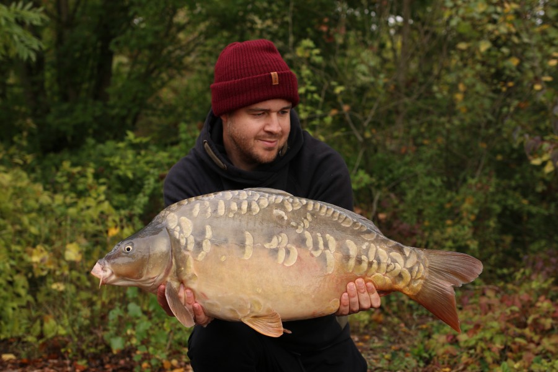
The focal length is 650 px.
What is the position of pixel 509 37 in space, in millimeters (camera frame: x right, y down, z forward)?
(1700, -1093, 4793)

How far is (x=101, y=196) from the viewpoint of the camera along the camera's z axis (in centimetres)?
397

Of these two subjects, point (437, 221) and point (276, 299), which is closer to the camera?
point (276, 299)

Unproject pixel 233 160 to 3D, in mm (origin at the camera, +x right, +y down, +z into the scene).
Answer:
(-166, -92, 2379)

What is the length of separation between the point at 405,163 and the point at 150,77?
3.19m

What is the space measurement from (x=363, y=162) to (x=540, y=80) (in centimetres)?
151

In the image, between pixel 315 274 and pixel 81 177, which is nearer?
pixel 315 274

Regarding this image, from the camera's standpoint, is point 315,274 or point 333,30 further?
point 333,30

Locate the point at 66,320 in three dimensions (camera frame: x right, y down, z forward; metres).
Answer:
(-1.11, 0.71, 3.41)

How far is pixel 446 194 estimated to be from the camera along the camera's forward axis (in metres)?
5.26

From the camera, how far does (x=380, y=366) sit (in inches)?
135

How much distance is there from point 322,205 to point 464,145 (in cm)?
409

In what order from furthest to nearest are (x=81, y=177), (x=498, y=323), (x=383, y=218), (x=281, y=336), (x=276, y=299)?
(x=81, y=177) → (x=383, y=218) → (x=498, y=323) → (x=281, y=336) → (x=276, y=299)

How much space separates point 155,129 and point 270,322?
5906mm

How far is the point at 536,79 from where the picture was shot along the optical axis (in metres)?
4.73

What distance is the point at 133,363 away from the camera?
10.8ft

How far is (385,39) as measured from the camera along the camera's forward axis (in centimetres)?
615

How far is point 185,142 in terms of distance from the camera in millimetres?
4977

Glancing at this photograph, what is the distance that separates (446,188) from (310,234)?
405 cm

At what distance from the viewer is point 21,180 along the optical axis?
447cm

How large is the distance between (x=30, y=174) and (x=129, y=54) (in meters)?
2.03

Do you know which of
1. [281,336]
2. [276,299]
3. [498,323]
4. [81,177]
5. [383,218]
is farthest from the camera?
[81,177]

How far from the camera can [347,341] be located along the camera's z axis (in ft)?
7.72
